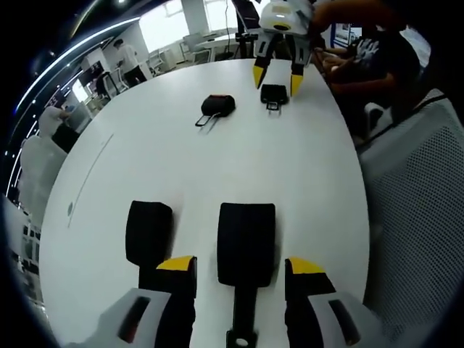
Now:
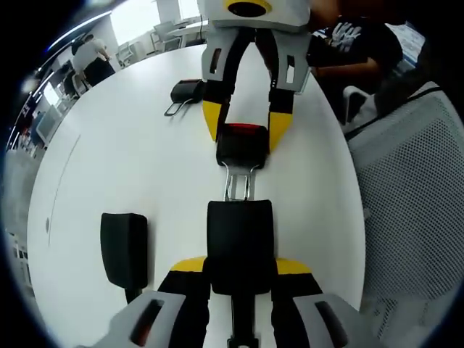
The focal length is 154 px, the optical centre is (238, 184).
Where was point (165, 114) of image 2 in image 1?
[196, 124]
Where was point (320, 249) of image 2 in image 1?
[324, 251]
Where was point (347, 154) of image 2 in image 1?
[357, 166]
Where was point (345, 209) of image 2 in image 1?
[351, 217]
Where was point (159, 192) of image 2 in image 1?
[186, 189]
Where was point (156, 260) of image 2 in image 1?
[174, 246]
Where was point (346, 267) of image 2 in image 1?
[348, 272]
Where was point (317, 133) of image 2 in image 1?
[330, 147]
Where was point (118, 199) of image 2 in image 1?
[147, 191]
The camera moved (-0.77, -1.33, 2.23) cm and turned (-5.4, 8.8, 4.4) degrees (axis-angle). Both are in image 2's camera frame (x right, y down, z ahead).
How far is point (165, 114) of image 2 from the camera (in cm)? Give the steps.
In image 1: (196, 124)
Lens distortion: too large to triangulate
Estimated depth ≈ 18.8 cm
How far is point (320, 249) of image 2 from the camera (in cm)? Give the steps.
In image 1: (324, 251)
Lens distortion: too large to triangulate
Estimated depth ≈ 12.1 cm
